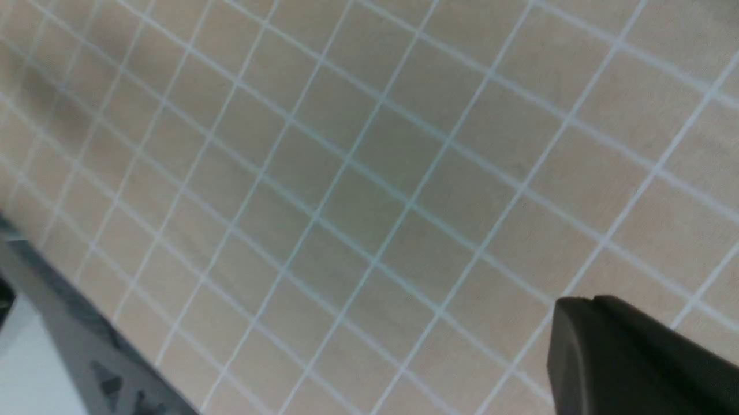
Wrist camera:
### From the point at (200, 97), how far is the point at (267, 51)?
A: 0.060 m
B: 0.099 m
A

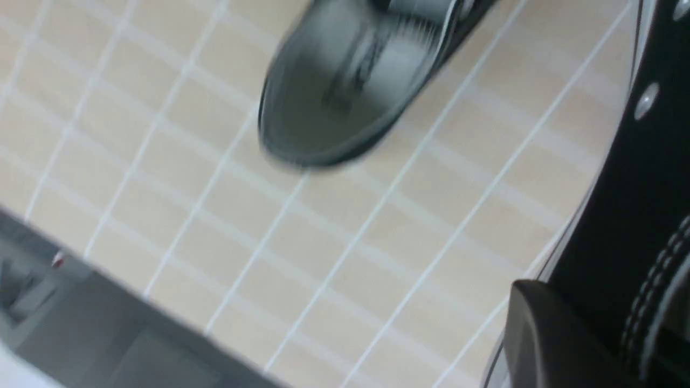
### From the point at (173, 109), how far is the point at (435, 353)?
A: 0.445 m
B: 0.265 m
C: 0.747 m
D: 0.158 m
B

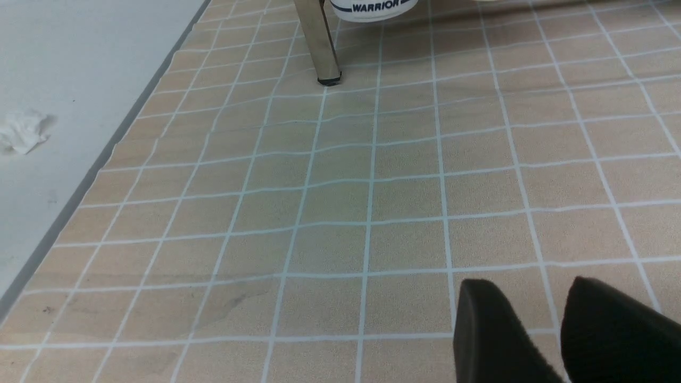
### From the point at (162, 210), how far is the point at (200, 69)?
A: 0.382 m
B: 0.235 m
C: 0.621 m
D: 1.011 m
B

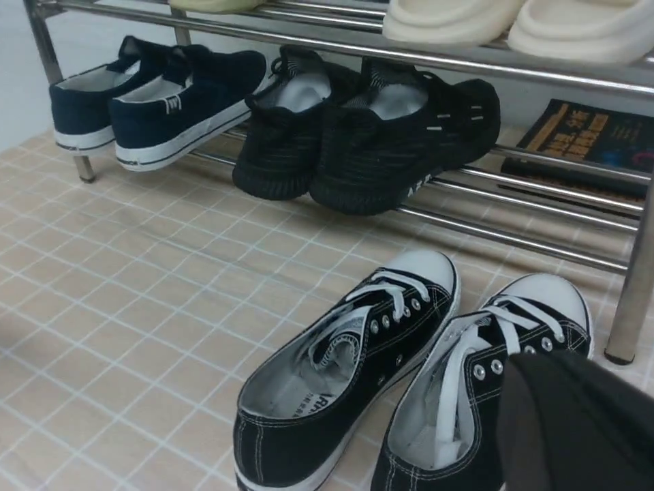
### From the point at (571, 387), how far is the point at (471, 37)?
A: 0.278 m
B: 0.424 m
B

